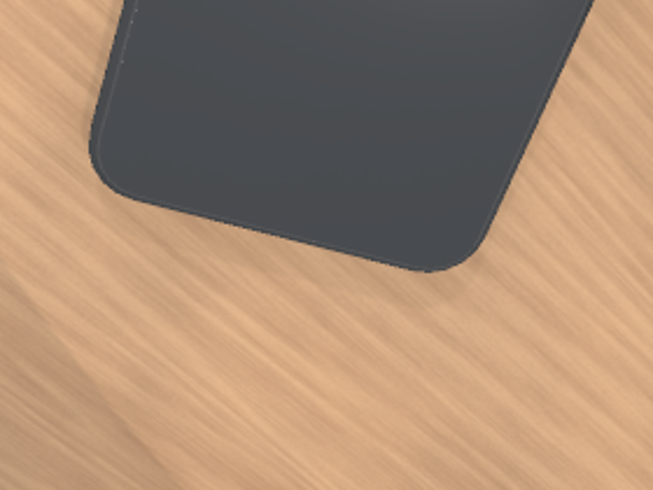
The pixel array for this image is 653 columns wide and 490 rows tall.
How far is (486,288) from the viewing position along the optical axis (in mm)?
238

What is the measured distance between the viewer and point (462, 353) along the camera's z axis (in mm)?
245

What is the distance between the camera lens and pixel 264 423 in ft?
0.815

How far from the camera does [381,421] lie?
0.251m
